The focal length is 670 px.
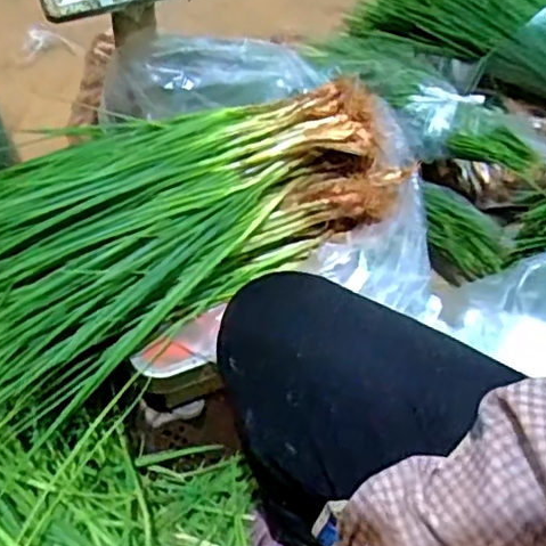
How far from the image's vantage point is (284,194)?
754 millimetres

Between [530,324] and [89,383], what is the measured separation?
1.584ft

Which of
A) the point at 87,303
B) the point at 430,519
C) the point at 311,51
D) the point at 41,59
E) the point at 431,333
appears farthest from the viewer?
the point at 41,59

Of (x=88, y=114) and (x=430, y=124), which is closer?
(x=430, y=124)

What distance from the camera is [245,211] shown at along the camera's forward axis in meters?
0.733

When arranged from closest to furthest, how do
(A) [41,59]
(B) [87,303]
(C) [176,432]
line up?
(B) [87,303]
(C) [176,432]
(A) [41,59]

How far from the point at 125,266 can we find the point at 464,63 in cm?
65.8

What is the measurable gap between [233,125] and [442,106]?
1.136ft

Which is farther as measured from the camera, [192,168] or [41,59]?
[41,59]

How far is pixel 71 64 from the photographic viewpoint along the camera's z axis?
4.847 ft

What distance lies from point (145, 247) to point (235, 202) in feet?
0.364

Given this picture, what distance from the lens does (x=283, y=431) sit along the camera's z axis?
1.668ft

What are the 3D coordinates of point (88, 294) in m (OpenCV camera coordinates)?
(-0.191, 0.023, 0.689)

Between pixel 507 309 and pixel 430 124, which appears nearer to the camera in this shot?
pixel 507 309

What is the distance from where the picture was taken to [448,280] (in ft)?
3.478

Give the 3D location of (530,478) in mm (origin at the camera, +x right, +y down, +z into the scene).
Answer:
(123, 98, 348)

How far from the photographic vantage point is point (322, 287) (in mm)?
537

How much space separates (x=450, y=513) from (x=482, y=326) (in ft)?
1.672

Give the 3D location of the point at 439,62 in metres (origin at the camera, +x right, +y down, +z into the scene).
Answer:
(0.259, -0.330, 1.057)

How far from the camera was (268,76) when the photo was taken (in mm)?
870

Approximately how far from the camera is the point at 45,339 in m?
0.689

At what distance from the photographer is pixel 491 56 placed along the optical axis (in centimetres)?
102.9

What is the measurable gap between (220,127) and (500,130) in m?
0.388
